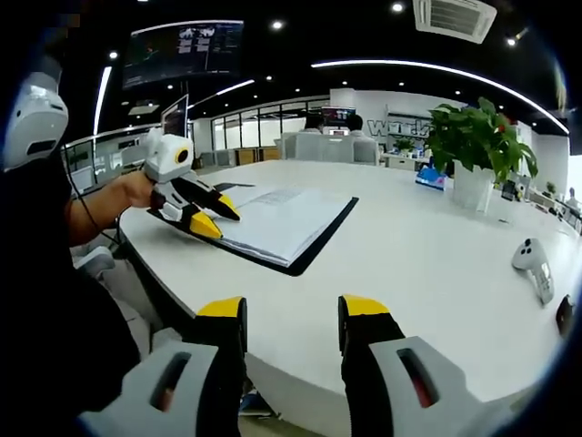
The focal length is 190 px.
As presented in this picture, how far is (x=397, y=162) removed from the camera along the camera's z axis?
242.3 cm

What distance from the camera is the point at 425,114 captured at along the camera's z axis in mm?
3521

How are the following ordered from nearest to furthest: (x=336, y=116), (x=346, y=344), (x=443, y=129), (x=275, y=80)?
1. (x=346, y=344)
2. (x=443, y=129)
3. (x=336, y=116)
4. (x=275, y=80)

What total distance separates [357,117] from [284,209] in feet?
7.206

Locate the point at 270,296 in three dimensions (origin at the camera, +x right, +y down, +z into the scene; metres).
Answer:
(-0.021, 0.078, 0.172)

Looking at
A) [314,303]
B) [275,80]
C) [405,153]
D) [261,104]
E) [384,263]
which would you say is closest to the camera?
[314,303]

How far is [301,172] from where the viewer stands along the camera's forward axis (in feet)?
2.761

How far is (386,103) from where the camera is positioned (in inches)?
155.73

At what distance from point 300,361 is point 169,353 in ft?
0.312

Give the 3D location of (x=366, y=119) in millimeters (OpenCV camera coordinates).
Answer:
(1992, -2541, 4351)

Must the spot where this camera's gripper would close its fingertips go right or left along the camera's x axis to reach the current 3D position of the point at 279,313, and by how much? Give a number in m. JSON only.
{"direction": "left", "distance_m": 0.022}

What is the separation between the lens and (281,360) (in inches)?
4.18

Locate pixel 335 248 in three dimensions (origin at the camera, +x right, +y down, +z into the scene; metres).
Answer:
(0.058, 0.044, 0.250)

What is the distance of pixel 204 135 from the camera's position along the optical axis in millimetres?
5374

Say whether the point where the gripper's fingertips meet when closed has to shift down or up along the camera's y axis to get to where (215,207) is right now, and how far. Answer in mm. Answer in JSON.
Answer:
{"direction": "up", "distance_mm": 69}

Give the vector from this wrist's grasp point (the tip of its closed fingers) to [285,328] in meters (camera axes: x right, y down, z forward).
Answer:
(-0.017, 0.036, 0.008)

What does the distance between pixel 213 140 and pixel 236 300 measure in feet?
21.363

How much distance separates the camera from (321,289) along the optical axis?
178mm

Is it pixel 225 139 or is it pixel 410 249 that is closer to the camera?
pixel 410 249

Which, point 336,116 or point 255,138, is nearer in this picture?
point 336,116

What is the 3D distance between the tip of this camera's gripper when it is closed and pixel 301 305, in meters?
0.041

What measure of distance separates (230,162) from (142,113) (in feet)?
11.329

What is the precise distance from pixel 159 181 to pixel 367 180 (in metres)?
0.654

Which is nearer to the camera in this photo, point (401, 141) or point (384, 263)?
point (384, 263)

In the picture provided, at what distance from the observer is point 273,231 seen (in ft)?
0.898

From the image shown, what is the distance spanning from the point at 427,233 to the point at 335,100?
547.2cm

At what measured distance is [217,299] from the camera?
165 millimetres
